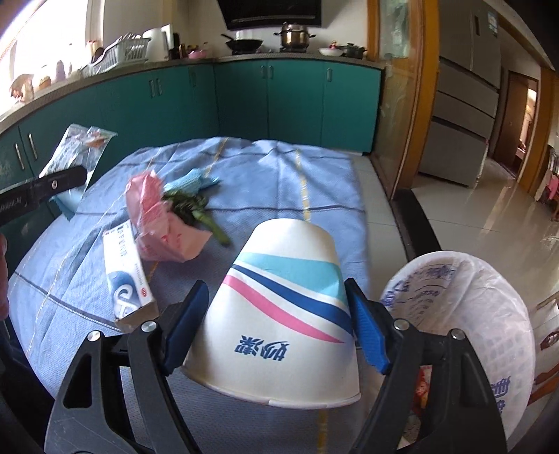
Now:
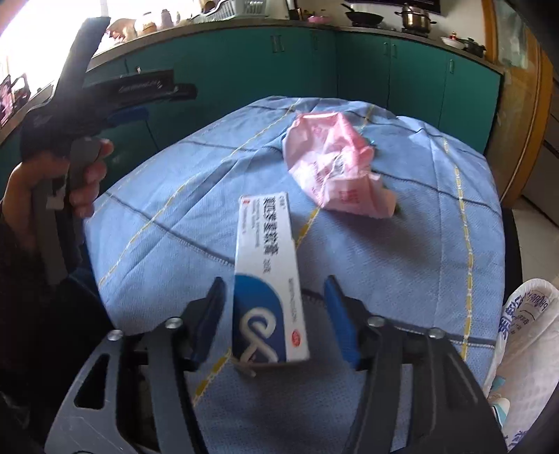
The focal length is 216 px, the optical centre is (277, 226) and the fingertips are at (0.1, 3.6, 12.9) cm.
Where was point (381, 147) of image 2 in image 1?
[225, 182]
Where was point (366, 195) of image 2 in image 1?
[159, 247]
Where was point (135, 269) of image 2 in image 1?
[44, 339]
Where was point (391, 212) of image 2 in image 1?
[196, 252]
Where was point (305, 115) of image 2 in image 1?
[135, 177]
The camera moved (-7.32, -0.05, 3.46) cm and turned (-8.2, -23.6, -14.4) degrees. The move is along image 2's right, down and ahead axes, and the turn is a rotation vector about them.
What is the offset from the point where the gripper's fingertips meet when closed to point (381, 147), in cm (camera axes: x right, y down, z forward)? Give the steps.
Match in image 1: (225, 182)
Lens distortion: too large to triangulate
Depth by eye: about 26.3 cm
Right of the camera: about 14.6 cm
Down from the camera: about -11.1 cm
From the fingertips = (right, down, depth) - fingertips = (14.6, -11.1, 26.3) - (0.1, 3.6, 12.9) = (14.5, -14.7, 13.4) cm
Would the fingertips close on that exact spot? no
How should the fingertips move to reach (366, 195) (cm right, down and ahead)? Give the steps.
Match in image 1: (159, 247)
Lens distortion: too large to triangulate
Depth by eye: about 12.9 cm
Right of the camera: about 5.7 cm
Down from the camera: about -2.0 cm
From the fingertips = (right, down, depth) - fingertips = (5.7, -2.0, 12.9) - (0.1, 3.6, 12.9) = (5.6, -5.6, 0.0) cm
Would the fingertips close on that exact spot? no
